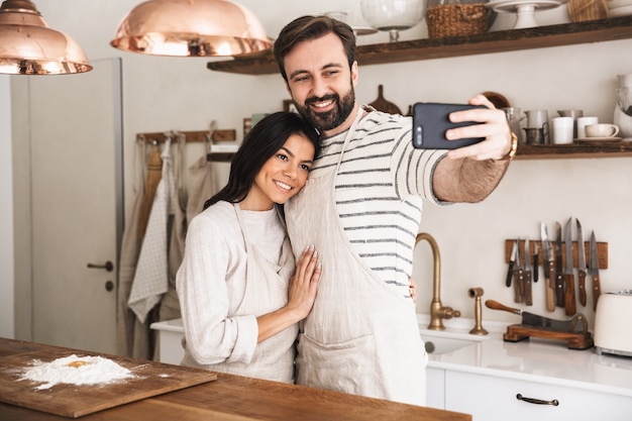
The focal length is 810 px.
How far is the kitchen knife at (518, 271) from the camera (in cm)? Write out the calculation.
Edge pixels: (517, 239), (520, 303)
True span parallel to the image plane ≈ 24.6 cm
Span in the image = √((520 − 517)² + (303 − 239)²) = 64 px
Distance from the camera = focal length × true span ÷ span in the image = 810 × 24.6 ÷ 64 = 311.3 cm
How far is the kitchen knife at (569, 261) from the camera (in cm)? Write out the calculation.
Edge pixels: (568, 218), (570, 316)
True span parallel to the image plane ≈ 36.1 cm
Span in the image = √((570 − 568)² + (316 − 218)²) = 98 px
Distance from the camera = focal length × true span ÷ span in the image = 810 × 36.1 ÷ 98 = 298.4 cm
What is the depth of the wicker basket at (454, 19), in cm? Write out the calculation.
Edge pixels: (425, 19), (490, 19)
True span parallel to the image plane ≈ 24.4 cm
Span in the image = 490 − 425 = 65 px
Distance from the camera = focal length × true span ÷ span in the image = 810 × 24.4 ÷ 65 = 304.1 cm
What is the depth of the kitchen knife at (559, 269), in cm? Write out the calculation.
Edge pixels: (560, 223), (559, 307)
True span parallel to the image plane ≈ 31.3 cm
Span in the image = √((560 − 559)² + (307 − 223)²) = 84 px
Distance from the camera = focal length × true span ÷ span in the image = 810 × 31.3 ÷ 84 = 301.8 cm
